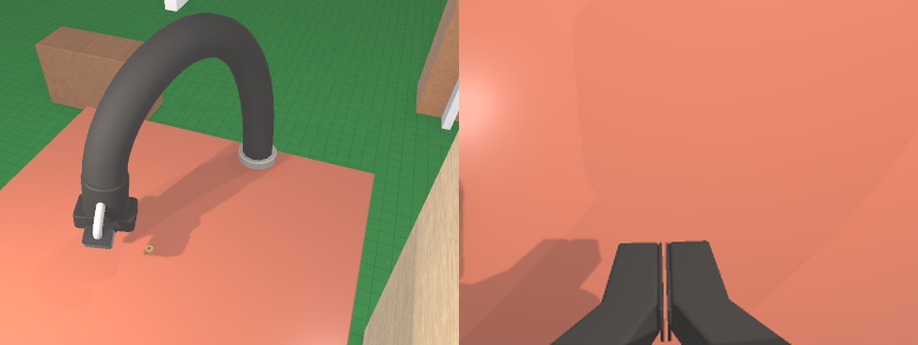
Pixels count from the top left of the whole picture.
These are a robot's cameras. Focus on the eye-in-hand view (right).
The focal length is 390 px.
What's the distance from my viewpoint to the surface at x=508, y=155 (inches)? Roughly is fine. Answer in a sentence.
The estimated depth of the surface at x=508, y=155 from the camera is 4 inches.
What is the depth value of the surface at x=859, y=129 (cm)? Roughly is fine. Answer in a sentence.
In camera coordinates, the surface at x=859, y=129 has a depth of 13 centimetres.
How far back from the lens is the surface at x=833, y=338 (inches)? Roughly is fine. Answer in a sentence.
The camera is separated from the surface at x=833, y=338 by 7 inches.
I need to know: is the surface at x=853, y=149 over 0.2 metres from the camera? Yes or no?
No.
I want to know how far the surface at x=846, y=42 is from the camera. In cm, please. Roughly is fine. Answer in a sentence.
Relative to the camera, the surface at x=846, y=42 sits at a depth of 12 centimetres.
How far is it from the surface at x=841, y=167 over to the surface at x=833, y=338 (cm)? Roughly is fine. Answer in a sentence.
The actual distance between the surface at x=841, y=167 and the surface at x=833, y=338 is close to 11 centimetres.
